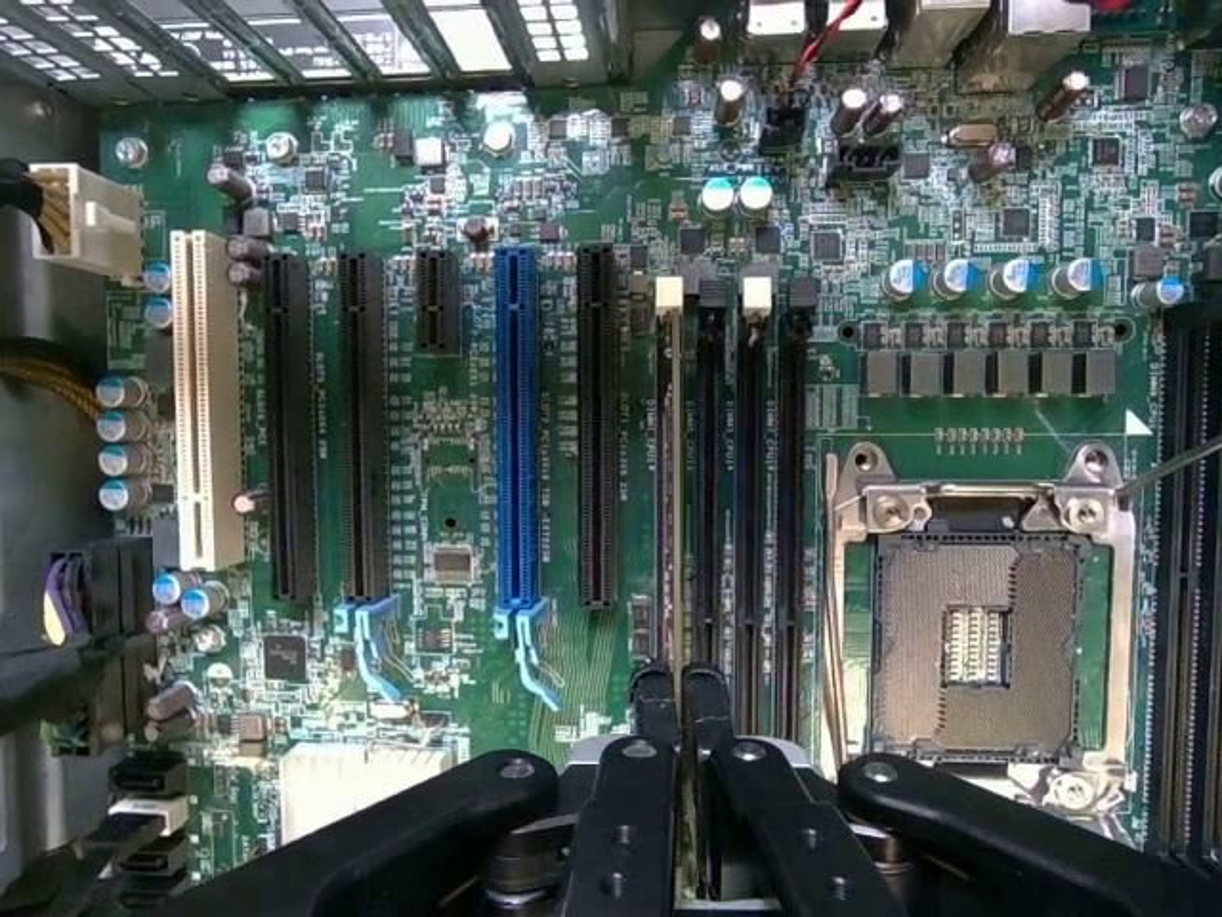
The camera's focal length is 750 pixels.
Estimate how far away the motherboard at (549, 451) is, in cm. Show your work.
Real span ≈ 26.8 cm
Edges: (115, 468), (1160, 428)
Span in the image = √((1160 − 115)² + (468 − 428)²) = 1046 px
Depth = focal length × real span / span in the image = 750 × 26.8 / 1046 = 19.2 cm
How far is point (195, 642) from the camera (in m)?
0.206
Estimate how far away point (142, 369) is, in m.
0.203
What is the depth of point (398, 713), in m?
0.203
